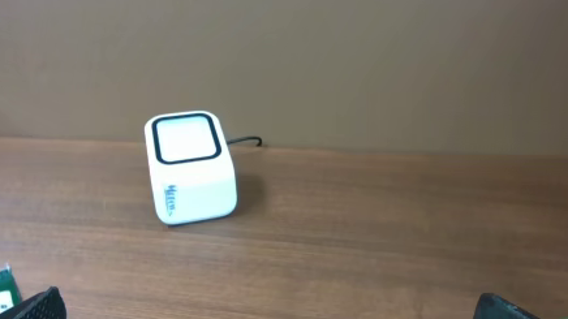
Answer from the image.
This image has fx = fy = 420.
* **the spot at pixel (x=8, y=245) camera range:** 420 millimeters.
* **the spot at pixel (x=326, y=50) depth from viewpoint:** 576 millimeters.
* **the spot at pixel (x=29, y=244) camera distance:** 422 millimeters.
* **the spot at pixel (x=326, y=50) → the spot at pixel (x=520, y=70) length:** 254 millimeters.
